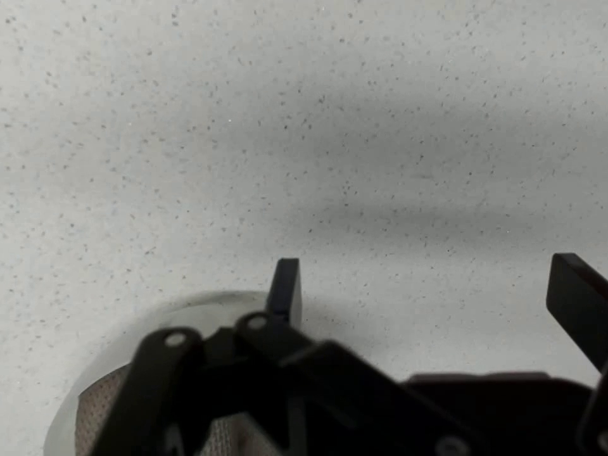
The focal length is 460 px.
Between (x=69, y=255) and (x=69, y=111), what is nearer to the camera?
(x=69, y=111)

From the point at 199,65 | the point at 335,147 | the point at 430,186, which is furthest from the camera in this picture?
the point at 430,186

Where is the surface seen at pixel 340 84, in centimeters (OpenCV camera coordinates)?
(2.5, -9.6, 30.8)

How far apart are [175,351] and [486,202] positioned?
325 millimetres

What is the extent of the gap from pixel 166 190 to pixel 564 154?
30.9 centimetres

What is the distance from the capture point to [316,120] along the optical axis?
31.8 cm

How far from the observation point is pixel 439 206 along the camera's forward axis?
1.199 ft

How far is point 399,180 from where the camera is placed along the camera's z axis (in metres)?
0.349

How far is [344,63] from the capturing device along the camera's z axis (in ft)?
0.990

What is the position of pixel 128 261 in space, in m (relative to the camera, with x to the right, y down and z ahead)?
(-0.127, 0.024, 0.348)

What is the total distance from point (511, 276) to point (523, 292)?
0.027 meters

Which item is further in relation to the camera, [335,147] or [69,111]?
[335,147]

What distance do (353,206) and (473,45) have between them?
14.1 cm

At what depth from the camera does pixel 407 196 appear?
357 mm

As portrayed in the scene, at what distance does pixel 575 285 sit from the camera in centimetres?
13.8

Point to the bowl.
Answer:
(194, 314)

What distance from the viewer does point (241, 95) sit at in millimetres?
303

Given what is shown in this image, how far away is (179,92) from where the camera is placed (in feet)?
0.972
